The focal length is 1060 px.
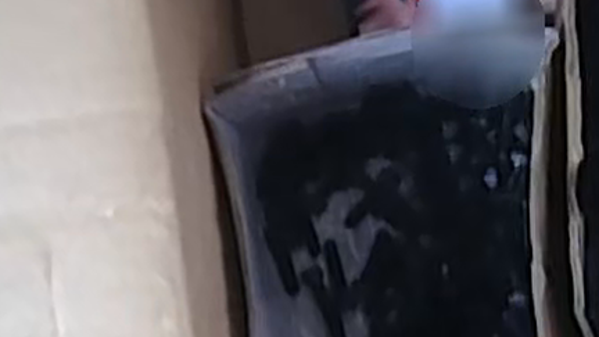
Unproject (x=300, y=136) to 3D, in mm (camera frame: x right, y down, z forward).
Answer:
(1, -14, 462)

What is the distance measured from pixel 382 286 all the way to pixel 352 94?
0.08m

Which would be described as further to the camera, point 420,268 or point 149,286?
point 420,268

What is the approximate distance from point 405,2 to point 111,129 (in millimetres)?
145

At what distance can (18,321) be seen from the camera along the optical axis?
35.2 centimetres

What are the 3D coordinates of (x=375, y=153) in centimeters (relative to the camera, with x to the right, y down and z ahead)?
(3.3, -0.7, 45.7)

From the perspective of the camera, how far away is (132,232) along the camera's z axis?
0.34 m

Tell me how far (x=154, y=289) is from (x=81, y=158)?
0.05 metres

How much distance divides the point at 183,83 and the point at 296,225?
11.9 centimetres

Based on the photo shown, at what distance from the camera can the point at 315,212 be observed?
46.2 centimetres

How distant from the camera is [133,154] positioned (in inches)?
13.60

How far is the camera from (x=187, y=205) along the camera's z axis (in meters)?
0.35

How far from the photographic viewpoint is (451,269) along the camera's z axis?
451mm

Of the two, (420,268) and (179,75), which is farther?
(420,268)

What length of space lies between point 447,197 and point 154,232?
152 mm

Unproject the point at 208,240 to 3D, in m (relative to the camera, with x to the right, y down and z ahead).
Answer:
(-0.030, 0.024, 0.361)

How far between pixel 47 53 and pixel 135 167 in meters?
0.04

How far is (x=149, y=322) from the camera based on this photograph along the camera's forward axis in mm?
342

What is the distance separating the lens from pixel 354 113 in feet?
1.49

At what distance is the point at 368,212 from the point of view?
0.46 meters
